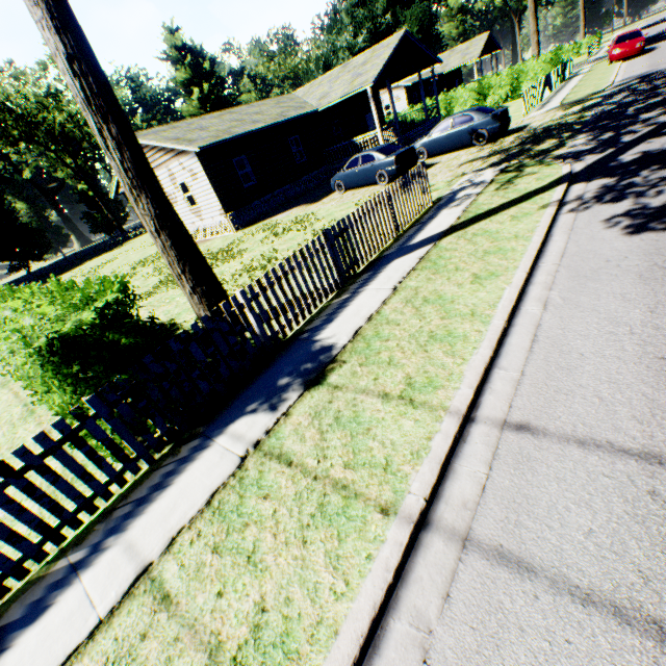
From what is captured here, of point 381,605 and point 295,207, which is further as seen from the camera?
point 295,207

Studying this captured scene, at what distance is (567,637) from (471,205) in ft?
29.1

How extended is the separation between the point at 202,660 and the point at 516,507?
261 centimetres

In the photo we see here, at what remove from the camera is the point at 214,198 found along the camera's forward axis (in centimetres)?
1864

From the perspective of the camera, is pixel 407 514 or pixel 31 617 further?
pixel 31 617

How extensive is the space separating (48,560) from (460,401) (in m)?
4.84

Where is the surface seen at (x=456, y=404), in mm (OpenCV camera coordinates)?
(1313, 759, 3545)

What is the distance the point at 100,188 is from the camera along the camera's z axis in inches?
2598

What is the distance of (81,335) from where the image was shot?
392cm

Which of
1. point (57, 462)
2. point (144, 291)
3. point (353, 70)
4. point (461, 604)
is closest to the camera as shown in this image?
point (461, 604)

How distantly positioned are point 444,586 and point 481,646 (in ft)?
1.19

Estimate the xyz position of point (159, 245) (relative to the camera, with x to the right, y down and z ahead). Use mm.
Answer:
(-3248, -1648, 6242)

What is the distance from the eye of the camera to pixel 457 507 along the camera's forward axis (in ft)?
9.18

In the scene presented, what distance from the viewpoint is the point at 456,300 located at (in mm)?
5238

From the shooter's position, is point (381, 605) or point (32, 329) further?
point (32, 329)

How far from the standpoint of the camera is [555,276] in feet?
16.6

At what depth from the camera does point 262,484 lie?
3.54 m

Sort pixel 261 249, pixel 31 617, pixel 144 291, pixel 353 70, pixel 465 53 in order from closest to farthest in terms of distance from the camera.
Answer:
1. pixel 31 617
2. pixel 261 249
3. pixel 144 291
4. pixel 353 70
5. pixel 465 53

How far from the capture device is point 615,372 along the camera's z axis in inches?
132

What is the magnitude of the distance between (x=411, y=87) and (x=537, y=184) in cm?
4114

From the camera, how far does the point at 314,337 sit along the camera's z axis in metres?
5.80

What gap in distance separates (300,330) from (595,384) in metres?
4.36

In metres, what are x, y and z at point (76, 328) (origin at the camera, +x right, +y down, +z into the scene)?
(-2.84, -0.05, 3.69)
